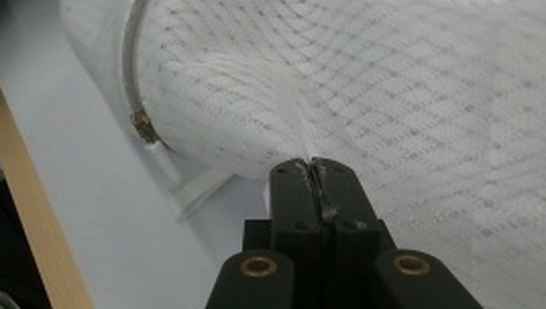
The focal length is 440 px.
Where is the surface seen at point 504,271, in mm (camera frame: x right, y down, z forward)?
(75, 38, 140)

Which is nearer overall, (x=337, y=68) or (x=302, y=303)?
(x=302, y=303)

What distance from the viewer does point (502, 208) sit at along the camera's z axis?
0.486 feet

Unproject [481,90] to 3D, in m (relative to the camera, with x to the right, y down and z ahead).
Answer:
(0.080, -0.025, 0.170)

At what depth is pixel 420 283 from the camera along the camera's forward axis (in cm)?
6.6

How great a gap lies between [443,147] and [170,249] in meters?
0.120

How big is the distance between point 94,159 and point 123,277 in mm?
70

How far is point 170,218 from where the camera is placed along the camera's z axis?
199 millimetres

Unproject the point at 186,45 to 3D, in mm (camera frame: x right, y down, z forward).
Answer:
(-33, -41, 171)

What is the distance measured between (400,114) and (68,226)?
0.548 feet

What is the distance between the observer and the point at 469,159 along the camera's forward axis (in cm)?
16.3

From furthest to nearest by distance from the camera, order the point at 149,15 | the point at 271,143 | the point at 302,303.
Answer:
the point at 149,15 > the point at 271,143 > the point at 302,303

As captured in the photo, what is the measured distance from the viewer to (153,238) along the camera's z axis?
0.647 feet

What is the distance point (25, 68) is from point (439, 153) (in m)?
0.262

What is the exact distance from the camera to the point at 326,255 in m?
0.081

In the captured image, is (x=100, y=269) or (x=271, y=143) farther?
(x=100, y=269)

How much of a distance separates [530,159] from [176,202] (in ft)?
0.474

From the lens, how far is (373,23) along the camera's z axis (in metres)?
0.188

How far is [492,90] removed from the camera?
16.9cm

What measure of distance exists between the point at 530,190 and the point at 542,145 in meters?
0.019

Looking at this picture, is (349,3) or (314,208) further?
(349,3)

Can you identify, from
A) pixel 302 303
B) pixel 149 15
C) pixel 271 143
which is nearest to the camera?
pixel 302 303

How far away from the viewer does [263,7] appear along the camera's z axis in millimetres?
191
